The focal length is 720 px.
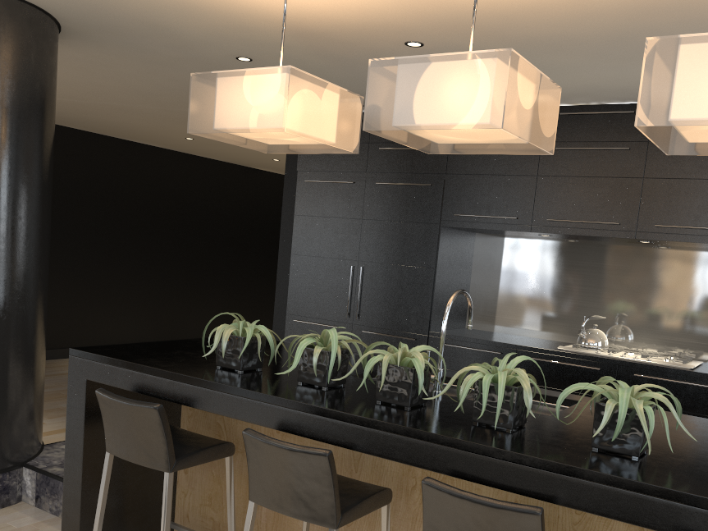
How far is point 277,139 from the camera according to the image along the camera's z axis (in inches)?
133

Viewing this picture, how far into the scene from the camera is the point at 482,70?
97.6 inches

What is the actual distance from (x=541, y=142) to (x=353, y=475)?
5.06 ft

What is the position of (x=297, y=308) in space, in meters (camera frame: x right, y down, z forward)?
(-0.50, 0.38, 6.36)

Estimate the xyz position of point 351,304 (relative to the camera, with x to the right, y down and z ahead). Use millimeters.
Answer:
(-21, 331, 6053)

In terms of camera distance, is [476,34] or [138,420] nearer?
[138,420]

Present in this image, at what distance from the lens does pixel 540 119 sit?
272cm

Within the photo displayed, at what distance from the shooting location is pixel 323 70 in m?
4.81

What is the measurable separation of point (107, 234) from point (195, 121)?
641 cm

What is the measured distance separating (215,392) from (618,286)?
152 inches

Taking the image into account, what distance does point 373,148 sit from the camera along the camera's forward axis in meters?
5.99

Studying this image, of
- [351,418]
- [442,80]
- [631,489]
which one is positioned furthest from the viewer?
[442,80]

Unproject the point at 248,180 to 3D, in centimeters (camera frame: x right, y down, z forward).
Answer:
(-161, -130, 1128)

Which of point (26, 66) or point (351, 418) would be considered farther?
point (26, 66)

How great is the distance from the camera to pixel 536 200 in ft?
17.2

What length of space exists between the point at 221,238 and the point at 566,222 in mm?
6695

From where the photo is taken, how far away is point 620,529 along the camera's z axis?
2.43 m

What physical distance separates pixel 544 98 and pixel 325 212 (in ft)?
11.9

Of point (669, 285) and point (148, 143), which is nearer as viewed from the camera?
point (669, 285)

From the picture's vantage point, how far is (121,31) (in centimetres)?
432

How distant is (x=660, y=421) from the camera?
2705 millimetres

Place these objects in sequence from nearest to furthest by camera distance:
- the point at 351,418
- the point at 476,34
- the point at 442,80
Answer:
the point at 351,418 < the point at 442,80 < the point at 476,34

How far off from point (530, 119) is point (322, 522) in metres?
1.58
